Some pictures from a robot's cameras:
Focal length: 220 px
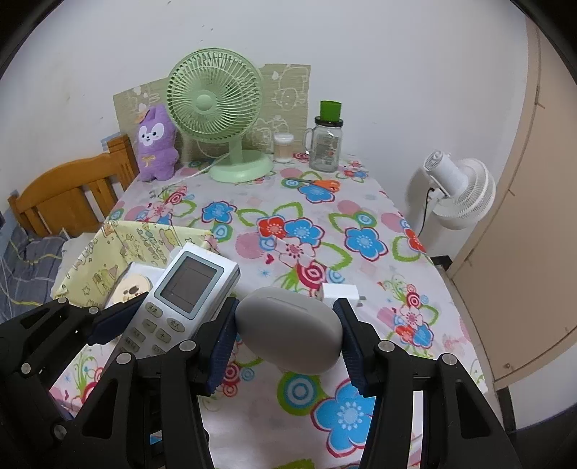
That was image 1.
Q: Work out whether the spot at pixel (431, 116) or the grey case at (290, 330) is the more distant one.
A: The spot at pixel (431, 116), I'd say.
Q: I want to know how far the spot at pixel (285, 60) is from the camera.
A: 0.436 m from the camera.
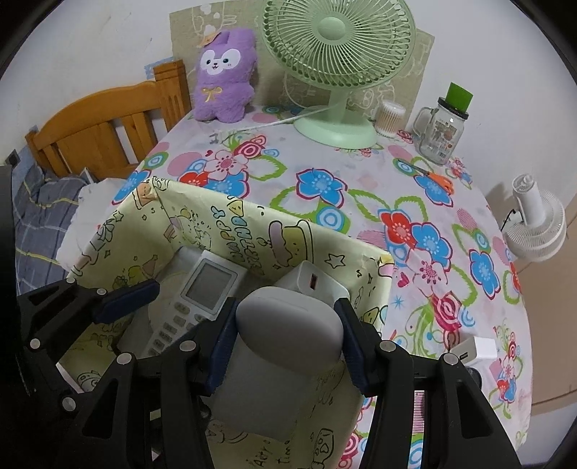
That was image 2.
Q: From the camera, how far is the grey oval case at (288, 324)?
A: The grey oval case at (288, 324) sits about 0.087 m away.
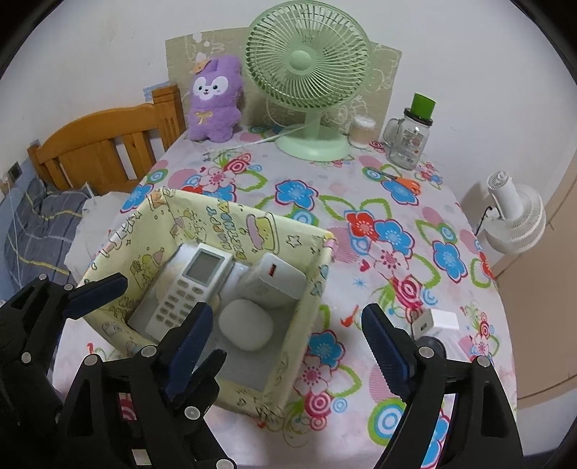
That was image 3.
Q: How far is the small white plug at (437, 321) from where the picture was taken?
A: It's 0.191 m away.
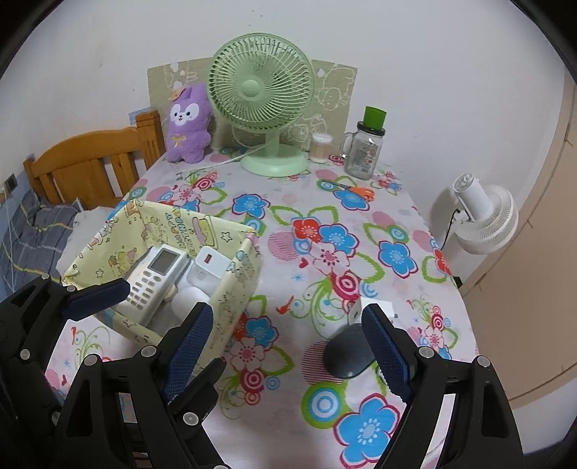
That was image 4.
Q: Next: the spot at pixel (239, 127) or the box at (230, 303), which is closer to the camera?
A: the box at (230, 303)
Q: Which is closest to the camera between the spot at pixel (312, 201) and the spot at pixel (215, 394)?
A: Closer: the spot at pixel (215, 394)
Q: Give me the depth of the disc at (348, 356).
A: 0.218 m.
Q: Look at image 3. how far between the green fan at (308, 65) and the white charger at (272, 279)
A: Estimated: 0.306 m.
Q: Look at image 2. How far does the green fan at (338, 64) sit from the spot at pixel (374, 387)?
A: roughly 0.330 m
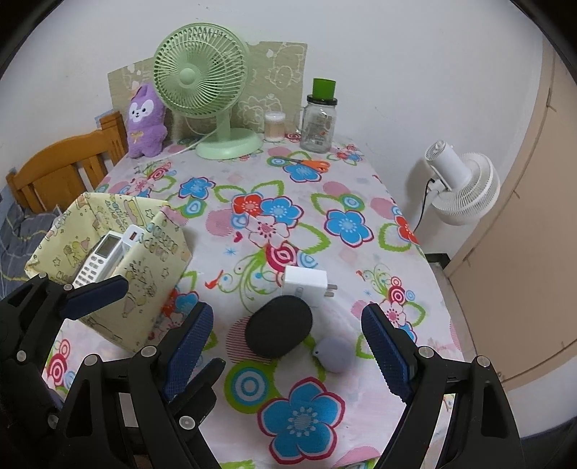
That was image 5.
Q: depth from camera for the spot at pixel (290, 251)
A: I'd estimate 0.298 m.
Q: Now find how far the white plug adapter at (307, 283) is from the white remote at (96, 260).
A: Estimated: 0.282 m.
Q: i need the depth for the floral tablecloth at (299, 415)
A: The depth is 0.168 m.
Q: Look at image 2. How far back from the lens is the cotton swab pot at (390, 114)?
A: Approximately 0.367 m.
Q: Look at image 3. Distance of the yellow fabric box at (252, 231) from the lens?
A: It's about 0.205 m away.
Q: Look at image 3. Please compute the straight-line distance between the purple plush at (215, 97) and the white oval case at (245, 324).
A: Around 0.462 m.
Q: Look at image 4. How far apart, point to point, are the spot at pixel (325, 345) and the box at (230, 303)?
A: 0.126 m or so.
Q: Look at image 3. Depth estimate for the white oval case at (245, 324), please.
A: 0.199 m.
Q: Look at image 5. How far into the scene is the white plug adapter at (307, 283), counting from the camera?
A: About 0.222 m from the camera.
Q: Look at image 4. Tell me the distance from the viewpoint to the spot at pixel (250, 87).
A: 0.310 m, roughly.
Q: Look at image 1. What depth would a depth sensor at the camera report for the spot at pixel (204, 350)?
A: The depth is 0.073 m.
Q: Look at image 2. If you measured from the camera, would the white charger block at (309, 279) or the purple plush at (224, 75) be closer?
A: The closer one is the white charger block.
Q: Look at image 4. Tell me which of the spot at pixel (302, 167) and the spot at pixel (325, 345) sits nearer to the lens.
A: It's the spot at pixel (325, 345).
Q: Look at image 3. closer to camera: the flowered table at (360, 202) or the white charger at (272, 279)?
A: The white charger, by the look of it.
